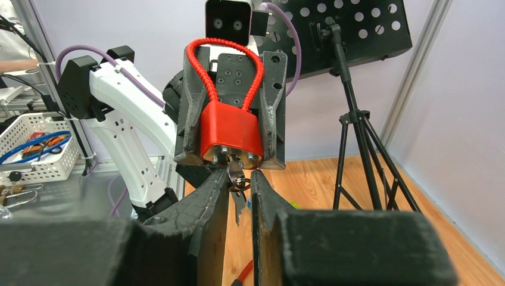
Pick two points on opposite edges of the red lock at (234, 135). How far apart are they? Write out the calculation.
True span: about 3.4 cm
Edge pixels: (201, 128), (261, 141)
Span in the image = sqrt((261 - 201)^2 + (141 - 128)^2) = 61 px
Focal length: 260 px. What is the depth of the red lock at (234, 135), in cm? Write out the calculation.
Depth = focal length * true span / span in the image = 260 * 3.4 / 61 = 14.5 cm
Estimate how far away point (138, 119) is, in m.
0.37
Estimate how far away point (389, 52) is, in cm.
63.3
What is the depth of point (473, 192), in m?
0.64
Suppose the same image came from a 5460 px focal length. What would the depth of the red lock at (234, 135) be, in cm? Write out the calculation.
Depth = focal length * true span / span in the image = 5460 * 3.4 / 61 = 304.3 cm
